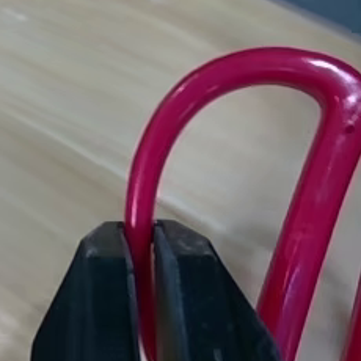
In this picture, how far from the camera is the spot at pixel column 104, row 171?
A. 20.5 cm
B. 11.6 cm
A.
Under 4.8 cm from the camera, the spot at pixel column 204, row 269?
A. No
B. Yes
A.
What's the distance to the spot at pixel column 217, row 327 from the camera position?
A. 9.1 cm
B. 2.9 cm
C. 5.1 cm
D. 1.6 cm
A.
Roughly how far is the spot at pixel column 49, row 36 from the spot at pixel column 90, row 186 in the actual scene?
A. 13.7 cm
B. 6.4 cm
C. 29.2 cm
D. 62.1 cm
B.
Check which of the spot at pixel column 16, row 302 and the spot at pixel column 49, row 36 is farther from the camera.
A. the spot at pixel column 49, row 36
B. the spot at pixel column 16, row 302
A.
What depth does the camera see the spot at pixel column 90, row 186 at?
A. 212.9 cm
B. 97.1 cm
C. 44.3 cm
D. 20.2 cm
D.
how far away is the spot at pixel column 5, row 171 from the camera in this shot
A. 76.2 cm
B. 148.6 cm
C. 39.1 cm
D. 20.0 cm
D.
